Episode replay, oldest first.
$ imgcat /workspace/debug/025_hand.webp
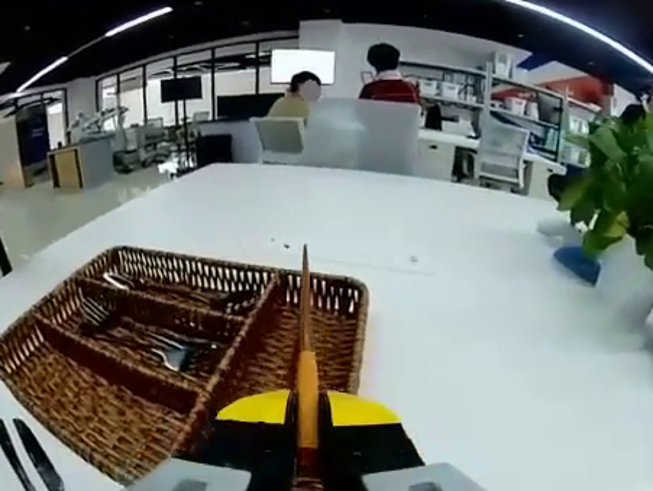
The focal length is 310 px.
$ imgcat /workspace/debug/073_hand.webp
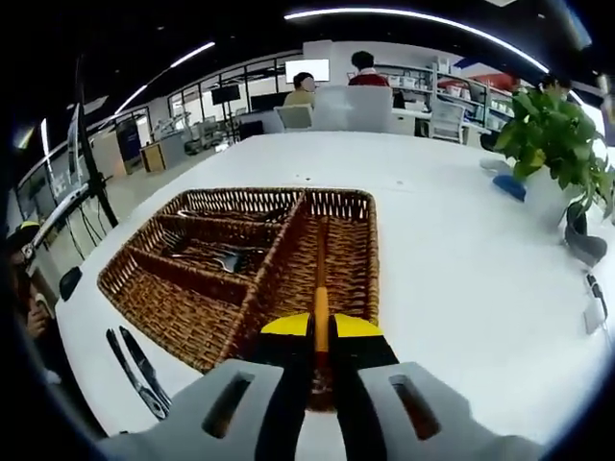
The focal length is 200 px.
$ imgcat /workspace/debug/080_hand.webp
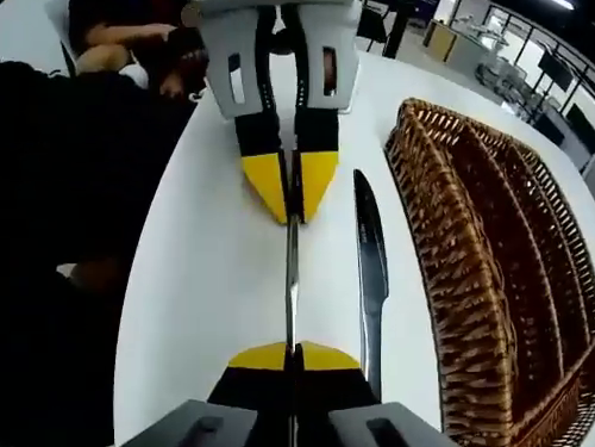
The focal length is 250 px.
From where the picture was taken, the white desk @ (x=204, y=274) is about 13.6 cm away.
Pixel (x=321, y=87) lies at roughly 11.2 cm from the camera.
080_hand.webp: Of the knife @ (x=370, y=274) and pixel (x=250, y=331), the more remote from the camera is the knife @ (x=370, y=274).
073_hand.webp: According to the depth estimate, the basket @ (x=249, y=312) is 14.2 cm from the camera.
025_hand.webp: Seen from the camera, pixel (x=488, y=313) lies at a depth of 34.6 cm.
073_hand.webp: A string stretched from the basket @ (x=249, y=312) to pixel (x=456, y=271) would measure 23.6 cm.
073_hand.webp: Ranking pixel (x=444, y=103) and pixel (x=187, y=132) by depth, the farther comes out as pixel (x=187, y=132).
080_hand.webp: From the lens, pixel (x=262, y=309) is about 13.0 cm away.
